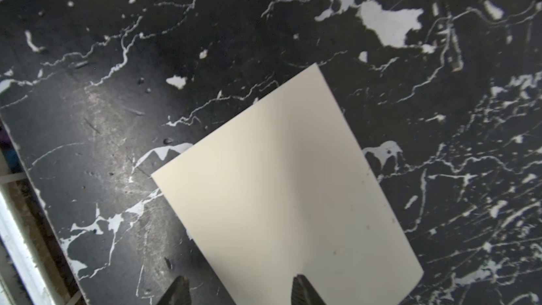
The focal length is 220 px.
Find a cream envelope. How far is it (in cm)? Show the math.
Position in the image: (273, 193)
Opposite edges: (220, 279), (375, 176)
Apparent size = √((375 − 220)² + (279 − 176)²) = 186 px
Actual size ≈ 11.0 cm
Depth = focal length × actual size / apparent size = 220 × 11.0 / 186 = 13.0 cm
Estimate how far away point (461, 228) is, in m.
0.149
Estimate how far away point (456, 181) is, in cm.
14.6
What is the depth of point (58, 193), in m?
0.112
